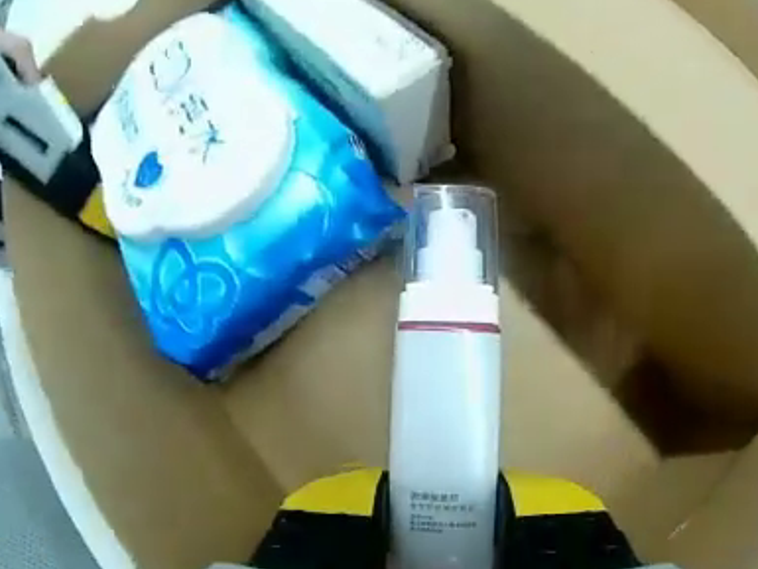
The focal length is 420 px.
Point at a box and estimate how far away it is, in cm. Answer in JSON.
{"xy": [713, 258], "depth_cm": 8.0}
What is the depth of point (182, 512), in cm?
8.8
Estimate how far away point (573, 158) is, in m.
0.102
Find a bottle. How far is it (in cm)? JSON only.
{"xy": [443, 388], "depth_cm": 10.0}
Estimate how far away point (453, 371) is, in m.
0.101
